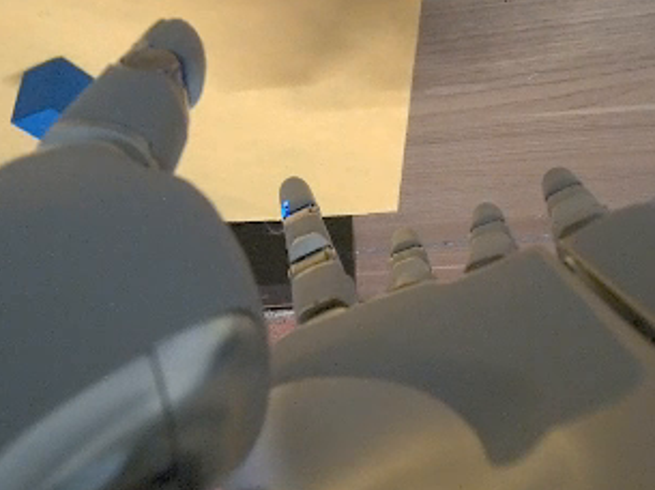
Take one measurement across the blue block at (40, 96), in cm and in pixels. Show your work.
True size ≈ 3.5 cm
Opposite edges: (16, 124), (70, 63)
Size in the image = sqrt((70 - 16)^2 + (124 - 63)^2) = 81 px
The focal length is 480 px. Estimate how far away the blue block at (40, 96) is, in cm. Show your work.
Distance from the camera = focal length * true size / size in the image = 480 * 3.5 / 81 = 20.7 cm
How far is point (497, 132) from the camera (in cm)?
30.3
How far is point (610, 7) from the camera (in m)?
0.210
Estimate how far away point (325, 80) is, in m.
0.244
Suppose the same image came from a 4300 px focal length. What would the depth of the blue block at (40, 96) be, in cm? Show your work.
Distance from the camera = focal length * true size / size in the image = 4300 * 3.5 / 81 = 185.8 cm
